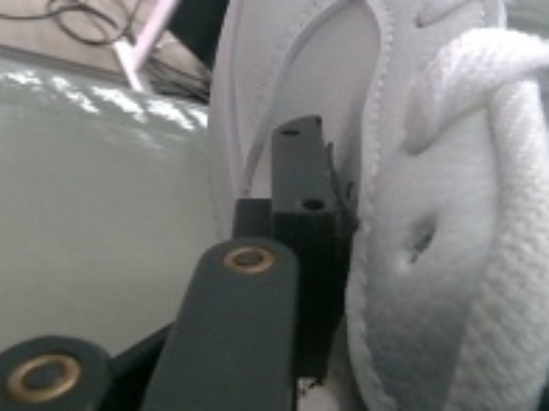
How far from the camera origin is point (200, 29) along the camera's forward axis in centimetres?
201.5

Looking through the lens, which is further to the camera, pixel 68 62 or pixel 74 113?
pixel 68 62

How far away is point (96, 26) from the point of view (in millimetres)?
2140

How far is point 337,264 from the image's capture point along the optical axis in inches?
3.41

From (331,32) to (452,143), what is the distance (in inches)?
2.01

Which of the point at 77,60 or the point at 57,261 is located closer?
the point at 57,261

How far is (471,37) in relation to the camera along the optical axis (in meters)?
0.08

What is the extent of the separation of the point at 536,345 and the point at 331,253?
32 mm

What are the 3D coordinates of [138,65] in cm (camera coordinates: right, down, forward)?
(-45.3, -47.2, 205.0)

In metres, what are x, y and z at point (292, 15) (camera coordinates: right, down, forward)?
(0.004, -0.043, 0.135)

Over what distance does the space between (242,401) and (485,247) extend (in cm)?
3.1

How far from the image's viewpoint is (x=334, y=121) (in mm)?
108

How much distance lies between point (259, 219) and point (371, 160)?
0.063 ft

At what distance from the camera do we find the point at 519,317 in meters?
0.06

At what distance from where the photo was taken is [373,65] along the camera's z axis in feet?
0.34

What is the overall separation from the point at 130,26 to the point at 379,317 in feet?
7.66

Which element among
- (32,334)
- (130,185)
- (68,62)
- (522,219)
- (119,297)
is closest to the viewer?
(522,219)

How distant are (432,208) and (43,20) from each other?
7.009 ft

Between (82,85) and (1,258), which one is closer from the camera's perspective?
(1,258)

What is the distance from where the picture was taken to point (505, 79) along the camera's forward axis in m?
0.08

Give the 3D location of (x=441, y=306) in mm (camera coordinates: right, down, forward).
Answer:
(19, 11, 68)

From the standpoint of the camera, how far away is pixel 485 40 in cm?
8.2

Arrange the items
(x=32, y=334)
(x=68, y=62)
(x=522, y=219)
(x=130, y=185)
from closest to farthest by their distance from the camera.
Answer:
(x=522, y=219), (x=32, y=334), (x=130, y=185), (x=68, y=62)
